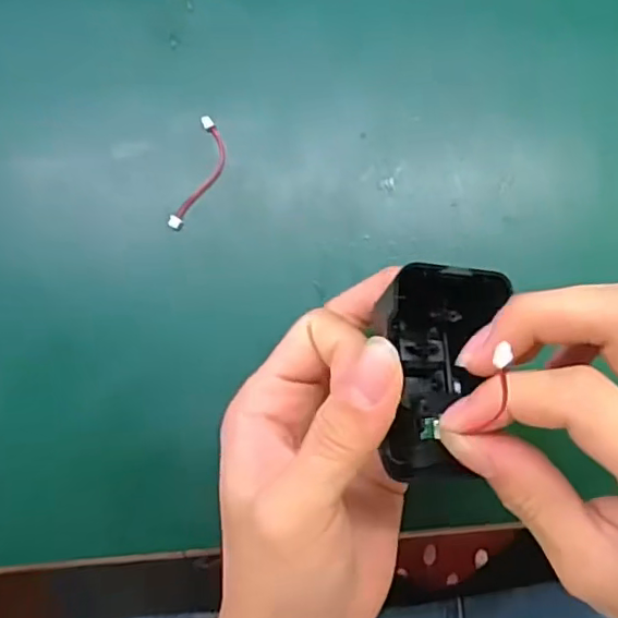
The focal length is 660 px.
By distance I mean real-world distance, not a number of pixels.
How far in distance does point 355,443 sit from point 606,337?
3.08 inches

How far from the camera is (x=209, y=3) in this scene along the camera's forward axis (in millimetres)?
328

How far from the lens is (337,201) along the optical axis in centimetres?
31.0

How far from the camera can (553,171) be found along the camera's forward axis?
12.03 inches

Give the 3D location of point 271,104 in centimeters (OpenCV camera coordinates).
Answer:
(-1.2, -9.4, 32.0)

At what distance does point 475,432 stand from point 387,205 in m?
0.146

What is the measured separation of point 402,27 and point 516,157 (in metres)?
0.083

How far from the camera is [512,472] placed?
0.619 feet

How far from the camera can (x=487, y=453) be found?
0.621 feet

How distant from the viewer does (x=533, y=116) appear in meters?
0.314

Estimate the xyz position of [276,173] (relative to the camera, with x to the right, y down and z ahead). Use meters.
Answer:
(-0.011, -0.061, 0.315)

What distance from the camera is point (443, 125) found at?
0.312m

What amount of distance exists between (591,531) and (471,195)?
0.559 feet

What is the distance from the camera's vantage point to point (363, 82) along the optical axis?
1.040 feet

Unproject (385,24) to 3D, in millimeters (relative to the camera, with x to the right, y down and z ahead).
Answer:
(40, -135, 321)

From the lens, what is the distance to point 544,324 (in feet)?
0.577
